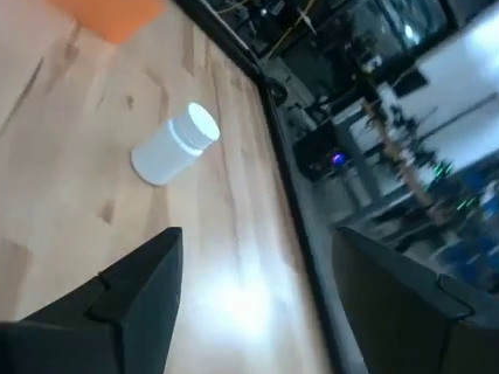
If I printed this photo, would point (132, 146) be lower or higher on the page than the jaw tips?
higher
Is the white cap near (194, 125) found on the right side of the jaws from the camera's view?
no
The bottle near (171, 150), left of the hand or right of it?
left
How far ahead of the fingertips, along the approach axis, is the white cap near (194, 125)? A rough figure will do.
19 cm
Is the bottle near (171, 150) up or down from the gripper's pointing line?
down
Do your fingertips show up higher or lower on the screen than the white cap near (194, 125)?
lower
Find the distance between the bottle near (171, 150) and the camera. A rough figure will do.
30 cm
